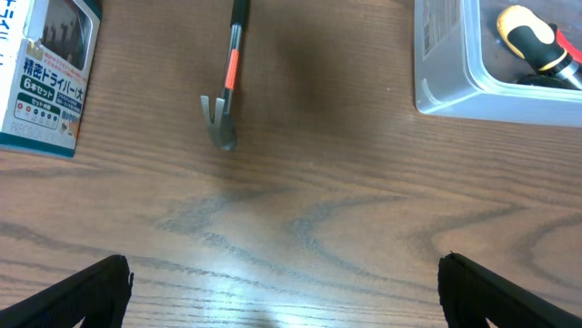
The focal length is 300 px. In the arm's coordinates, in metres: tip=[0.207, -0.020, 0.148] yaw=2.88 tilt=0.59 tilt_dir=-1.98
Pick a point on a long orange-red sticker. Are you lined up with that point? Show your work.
Long orange-red sticker: at (233, 66)
Spot straight below the gripper: (274, 227)
Gap right in the picture ≈ -0.035 m
Gap up in the picture ≈ 0.128 m
Picture right, in the arm's axes = (cos(yaw), sin(yaw)) = (cos(2.88), sin(2.88)) = (-0.966, 0.259)
Picture up, in the arm's axes = (-sin(yaw), cos(yaw)) = (-0.259, -0.966)
Move = gap right · picture right + gap up · picture up = -0.035 · (-0.966, 0.259) + 0.128 · (-0.259, -0.966) = (0.001, -0.133) m
New position = tip + move = (0.207, -0.020) + (0.001, -0.133) = (0.208, -0.153) m
Length of the move = √(0.001² + (-0.133)²) = 0.133 m
Lined up (within 0.02 m)? 0.133 ≥ 0.02, so no
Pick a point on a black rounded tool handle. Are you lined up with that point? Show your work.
Black rounded tool handle: at (530, 36)
Spot straight below the gripper: (274, 227)
Gap right in the picture ≈ 0.224 m
Gap up in the picture ≈ 0.168 m
Picture right, in the arm's axes = (cos(yaw), sin(yaw)) = (cos(2.88), sin(2.88)) = (-0.966, 0.259)
Picture up, in the arm's axes = (-sin(yaw), cos(yaw)) = (-0.259, -0.966)
Move = gap right · picture right + gap up · picture up = 0.224 · (-0.966, 0.259) + 0.168 · (-0.259, -0.966) = (-0.260, -0.104) m
New position = tip + move = (0.207, -0.020) + (-0.260, -0.104) = (-0.053, -0.124) m
Length of the move = √((-0.260)² + (-0.104)²) = 0.280 m
Lined up (within 0.02 m)? 0.280 ≥ 0.02, so no
